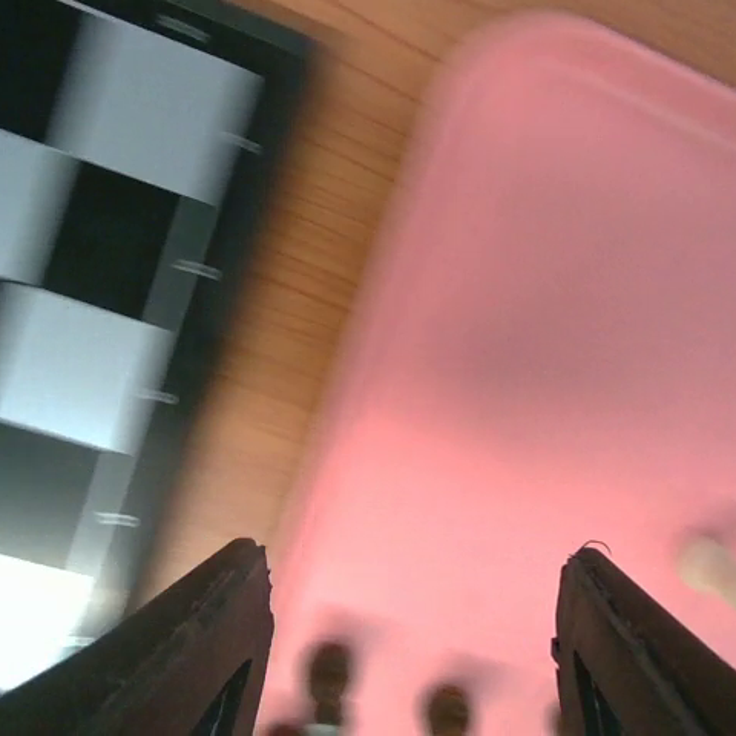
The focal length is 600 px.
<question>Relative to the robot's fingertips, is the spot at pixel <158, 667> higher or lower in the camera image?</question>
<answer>lower</answer>
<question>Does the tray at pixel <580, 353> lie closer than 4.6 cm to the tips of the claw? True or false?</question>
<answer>false</answer>
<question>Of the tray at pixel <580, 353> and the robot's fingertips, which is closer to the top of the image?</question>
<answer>the tray at pixel <580, 353></answer>
